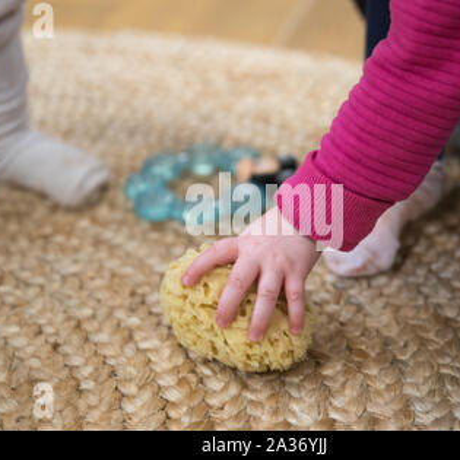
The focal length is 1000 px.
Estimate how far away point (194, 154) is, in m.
0.881
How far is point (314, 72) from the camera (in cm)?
105.4
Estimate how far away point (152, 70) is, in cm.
106.8
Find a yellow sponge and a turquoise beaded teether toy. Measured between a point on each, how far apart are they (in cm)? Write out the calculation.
Yellow sponge: pixel (234, 338), depth ≈ 60.9 cm
Turquoise beaded teether toy: pixel (171, 171), depth ≈ 86.3 cm
Gap across the image ≈ 13.1 cm
Depth gap = 86.3 − 60.9 = 25.4 cm
Distance = √(gap across the image² + depth gap²) = √(13.1² + 25.4²) = 28.6 cm
